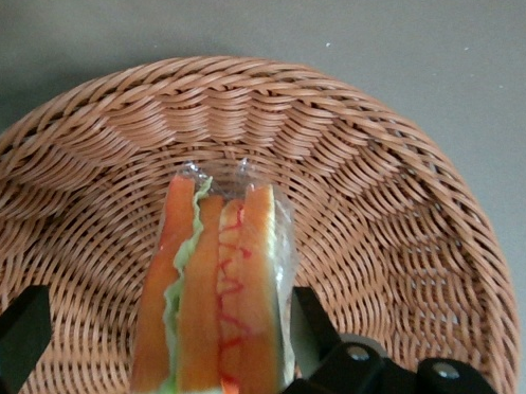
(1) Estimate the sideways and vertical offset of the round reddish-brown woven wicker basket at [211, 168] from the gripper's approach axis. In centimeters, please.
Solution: right: 1.6 cm / up: 3.9 cm
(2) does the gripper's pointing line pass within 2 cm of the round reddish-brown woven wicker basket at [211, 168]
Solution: no
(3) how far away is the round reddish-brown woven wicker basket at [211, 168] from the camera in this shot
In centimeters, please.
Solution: about 22.1 cm
